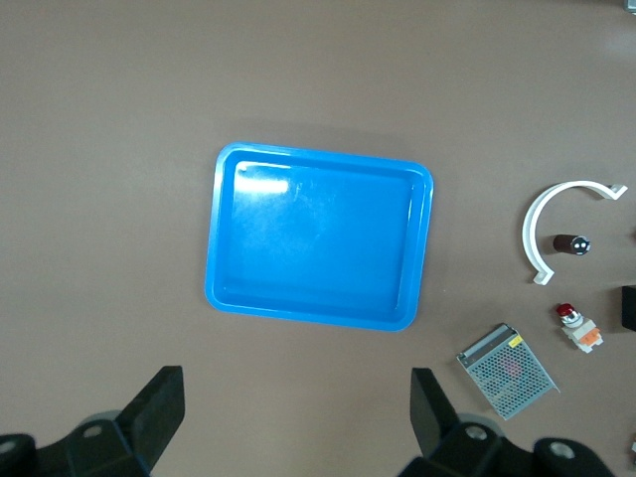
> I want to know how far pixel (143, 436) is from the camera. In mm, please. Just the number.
118
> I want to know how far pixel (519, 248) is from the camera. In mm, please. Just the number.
627
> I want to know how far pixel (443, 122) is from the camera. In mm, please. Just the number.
611
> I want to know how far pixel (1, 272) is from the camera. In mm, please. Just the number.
628
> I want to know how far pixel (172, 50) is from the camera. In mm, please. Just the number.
602
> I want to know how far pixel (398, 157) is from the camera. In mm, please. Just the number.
615
